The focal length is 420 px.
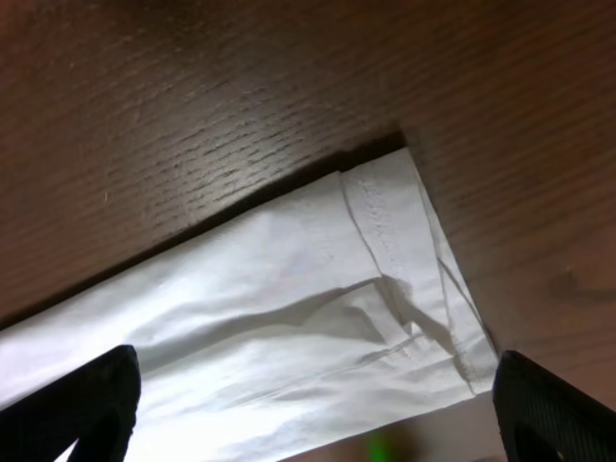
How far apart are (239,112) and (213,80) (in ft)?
0.043

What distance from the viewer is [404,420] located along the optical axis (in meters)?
0.261

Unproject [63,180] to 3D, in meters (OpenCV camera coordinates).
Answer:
(-0.090, -0.019, 0.154)

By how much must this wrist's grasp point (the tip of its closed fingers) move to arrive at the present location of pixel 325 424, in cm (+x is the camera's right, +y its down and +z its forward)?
(0.9, 8.4, 16.1)

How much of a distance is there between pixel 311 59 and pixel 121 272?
4.67 inches

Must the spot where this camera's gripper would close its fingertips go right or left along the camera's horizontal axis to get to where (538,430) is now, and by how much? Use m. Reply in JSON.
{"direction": "right", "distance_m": 0.042}

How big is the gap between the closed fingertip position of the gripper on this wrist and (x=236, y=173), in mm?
88

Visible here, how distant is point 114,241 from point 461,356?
18.5 cm

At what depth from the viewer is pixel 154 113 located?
0.466ft

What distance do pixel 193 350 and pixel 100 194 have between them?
0.093 m

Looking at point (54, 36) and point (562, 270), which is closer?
point (54, 36)

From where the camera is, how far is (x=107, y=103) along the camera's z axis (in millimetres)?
139

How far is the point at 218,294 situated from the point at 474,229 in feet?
0.383

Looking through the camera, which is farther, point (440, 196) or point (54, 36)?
point (440, 196)

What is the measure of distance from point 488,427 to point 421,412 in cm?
5.6

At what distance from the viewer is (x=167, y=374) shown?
22.0 centimetres

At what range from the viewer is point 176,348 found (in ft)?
0.686

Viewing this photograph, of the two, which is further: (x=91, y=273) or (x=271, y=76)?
(x=91, y=273)

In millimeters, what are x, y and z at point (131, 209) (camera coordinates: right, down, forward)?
(-68, -8, 163)

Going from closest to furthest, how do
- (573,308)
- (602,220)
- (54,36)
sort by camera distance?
(54,36)
(602,220)
(573,308)

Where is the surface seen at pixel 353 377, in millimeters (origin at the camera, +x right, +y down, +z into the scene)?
(25, 82, 231)

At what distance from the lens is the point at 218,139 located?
149 mm

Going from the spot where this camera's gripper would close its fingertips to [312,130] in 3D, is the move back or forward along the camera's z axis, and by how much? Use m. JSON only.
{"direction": "forward", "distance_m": 0.054}

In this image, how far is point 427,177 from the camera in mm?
163

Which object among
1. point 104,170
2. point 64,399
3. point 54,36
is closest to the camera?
point 64,399

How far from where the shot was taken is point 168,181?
0.515 feet

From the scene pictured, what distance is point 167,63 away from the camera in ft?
0.437
